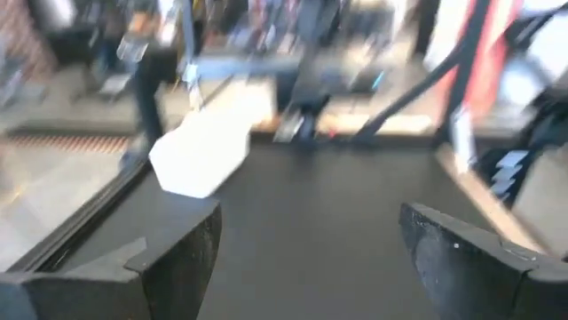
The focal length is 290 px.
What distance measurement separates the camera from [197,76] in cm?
107.8

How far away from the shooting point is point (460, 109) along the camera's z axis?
69.8 centimetres

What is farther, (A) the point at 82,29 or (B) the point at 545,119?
(A) the point at 82,29

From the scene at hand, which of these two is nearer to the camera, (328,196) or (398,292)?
(398,292)

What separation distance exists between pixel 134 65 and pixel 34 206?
51.98 inches

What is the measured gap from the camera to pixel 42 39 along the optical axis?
3352mm

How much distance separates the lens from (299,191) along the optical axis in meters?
0.574

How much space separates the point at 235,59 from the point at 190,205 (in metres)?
0.673

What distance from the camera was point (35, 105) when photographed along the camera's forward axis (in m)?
3.410

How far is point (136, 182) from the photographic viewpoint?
60.5cm

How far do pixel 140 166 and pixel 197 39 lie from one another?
64.7cm

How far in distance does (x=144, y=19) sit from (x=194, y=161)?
335.2 cm

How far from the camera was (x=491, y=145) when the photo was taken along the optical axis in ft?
2.387

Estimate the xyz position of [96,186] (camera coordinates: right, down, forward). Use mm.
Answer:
(-1414, 173, 2118)

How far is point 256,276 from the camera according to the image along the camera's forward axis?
402 millimetres

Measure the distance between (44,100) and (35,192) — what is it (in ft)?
7.059

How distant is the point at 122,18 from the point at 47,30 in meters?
0.942

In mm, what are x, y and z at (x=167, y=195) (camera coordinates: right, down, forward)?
(-236, 64, 568)

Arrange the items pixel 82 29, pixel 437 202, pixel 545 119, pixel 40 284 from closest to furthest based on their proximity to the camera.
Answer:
1. pixel 40 284
2. pixel 437 202
3. pixel 545 119
4. pixel 82 29

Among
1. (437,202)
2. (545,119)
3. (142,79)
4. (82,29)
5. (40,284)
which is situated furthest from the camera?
(82,29)

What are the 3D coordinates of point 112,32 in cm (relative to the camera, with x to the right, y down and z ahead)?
(-200.7, -150.0, 327.6)

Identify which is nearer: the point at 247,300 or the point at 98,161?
the point at 247,300

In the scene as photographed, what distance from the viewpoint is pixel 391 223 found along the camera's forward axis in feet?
1.611
